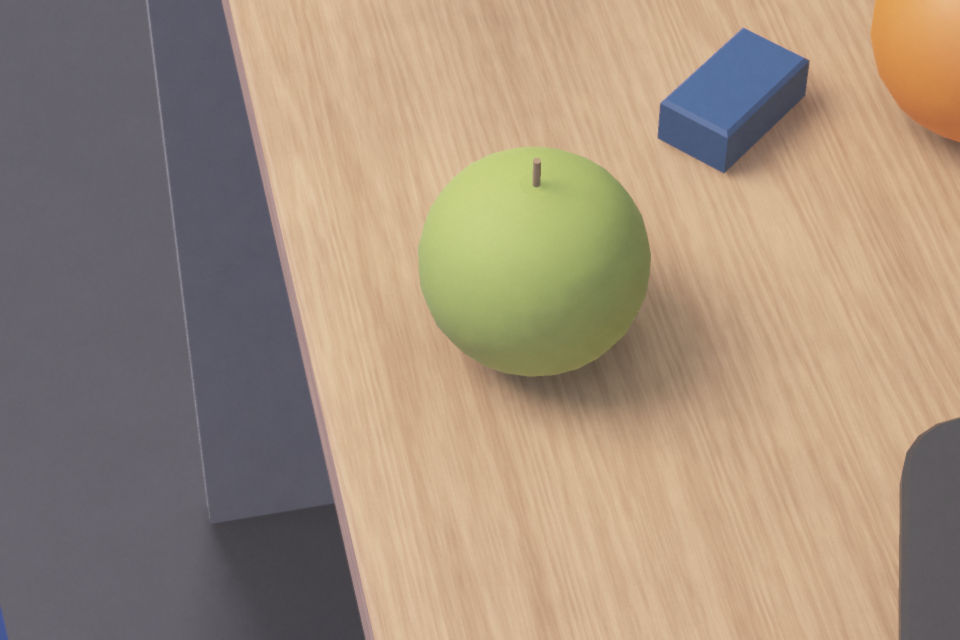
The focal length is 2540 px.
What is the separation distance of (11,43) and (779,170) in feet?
4.646

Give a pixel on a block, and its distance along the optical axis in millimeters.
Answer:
(733, 99), 876 millimeters

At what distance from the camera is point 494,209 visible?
2.540 ft

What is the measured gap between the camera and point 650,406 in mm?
808

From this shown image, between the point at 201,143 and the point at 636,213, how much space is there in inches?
31.68

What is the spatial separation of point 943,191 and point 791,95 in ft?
0.210

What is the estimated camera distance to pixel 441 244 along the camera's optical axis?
0.782 m

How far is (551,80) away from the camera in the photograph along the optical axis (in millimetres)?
911

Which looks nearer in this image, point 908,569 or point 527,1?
point 908,569

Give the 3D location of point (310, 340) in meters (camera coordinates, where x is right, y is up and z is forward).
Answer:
(-0.055, -0.007, 0.827)

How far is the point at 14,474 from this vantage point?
6.125 ft

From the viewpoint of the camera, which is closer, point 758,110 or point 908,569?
point 908,569

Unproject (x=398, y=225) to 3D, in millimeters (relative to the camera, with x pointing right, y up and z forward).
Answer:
(-28, 32, 862)

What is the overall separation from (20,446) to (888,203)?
113.1cm

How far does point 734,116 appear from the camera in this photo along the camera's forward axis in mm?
870

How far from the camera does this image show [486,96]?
0.906 metres

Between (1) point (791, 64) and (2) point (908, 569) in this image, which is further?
(1) point (791, 64)

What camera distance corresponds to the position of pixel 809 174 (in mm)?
879
